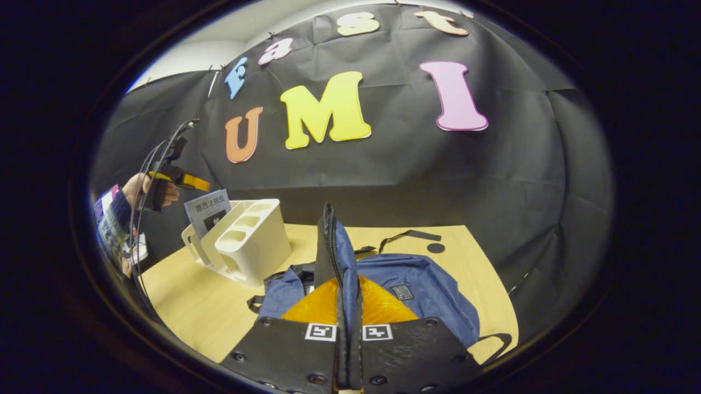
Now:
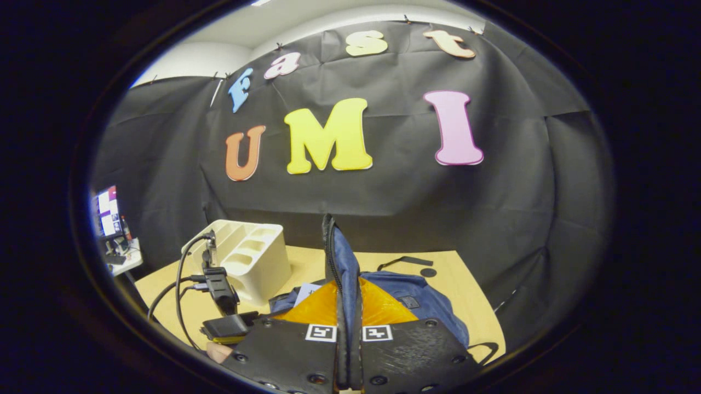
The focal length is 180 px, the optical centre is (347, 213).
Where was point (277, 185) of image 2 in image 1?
[276, 161]
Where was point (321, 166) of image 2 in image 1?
[319, 139]
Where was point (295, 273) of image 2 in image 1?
[295, 251]
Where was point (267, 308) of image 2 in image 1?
[262, 289]
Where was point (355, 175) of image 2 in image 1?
[354, 145]
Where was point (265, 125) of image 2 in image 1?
[262, 105]
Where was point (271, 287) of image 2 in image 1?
[267, 265]
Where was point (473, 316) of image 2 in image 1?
[485, 301]
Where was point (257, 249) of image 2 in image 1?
[252, 225]
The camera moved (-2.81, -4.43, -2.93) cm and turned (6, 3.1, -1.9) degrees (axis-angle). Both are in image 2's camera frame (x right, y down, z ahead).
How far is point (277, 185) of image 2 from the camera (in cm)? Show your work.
Match in image 1: (276, 161)
Lens distortion: too large to triangulate
Estimated depth ≈ 70.5 cm
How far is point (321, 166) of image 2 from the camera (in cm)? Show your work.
Match in image 1: (319, 139)
Lens distortion: too large to triangulate
Estimated depth ≈ 62.6 cm
